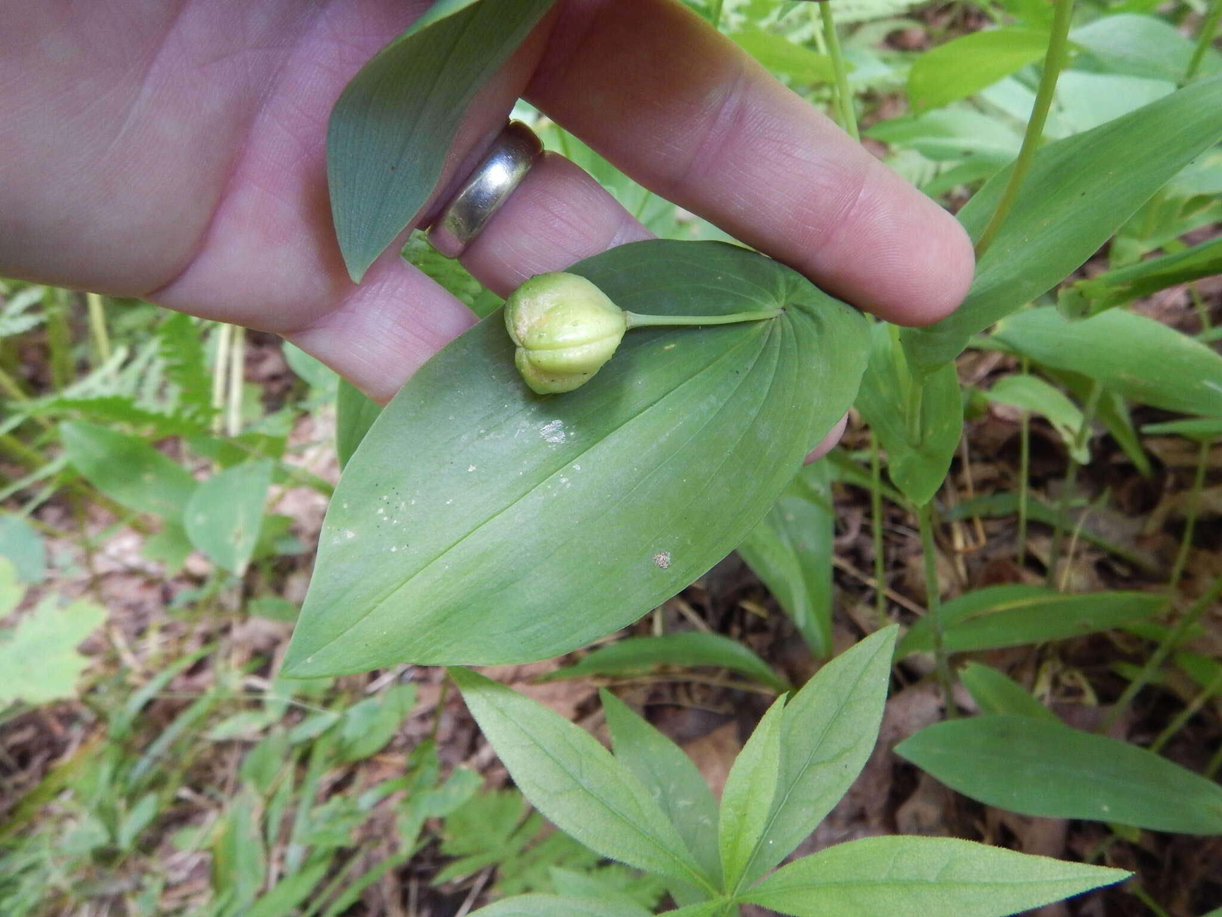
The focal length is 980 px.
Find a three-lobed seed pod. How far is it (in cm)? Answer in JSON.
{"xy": [580, 329], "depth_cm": 12.2}
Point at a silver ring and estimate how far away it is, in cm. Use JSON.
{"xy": [485, 190], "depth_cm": 15.5}
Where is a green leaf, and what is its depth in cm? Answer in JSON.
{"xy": [573, 471], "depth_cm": 12.7}
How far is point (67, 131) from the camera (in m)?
0.138
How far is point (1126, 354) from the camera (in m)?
0.157
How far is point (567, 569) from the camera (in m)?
0.124
